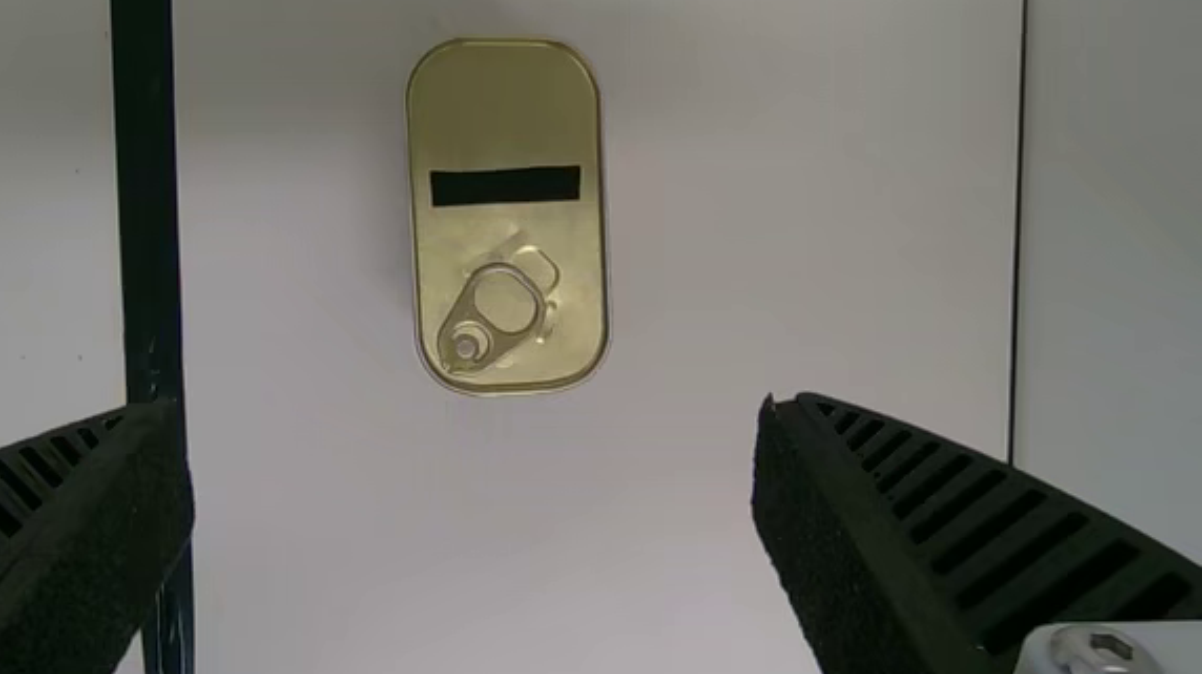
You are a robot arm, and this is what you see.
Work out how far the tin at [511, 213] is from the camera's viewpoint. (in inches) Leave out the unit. 9.3
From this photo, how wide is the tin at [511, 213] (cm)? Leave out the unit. 5.5
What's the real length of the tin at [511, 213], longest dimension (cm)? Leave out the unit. 10.0
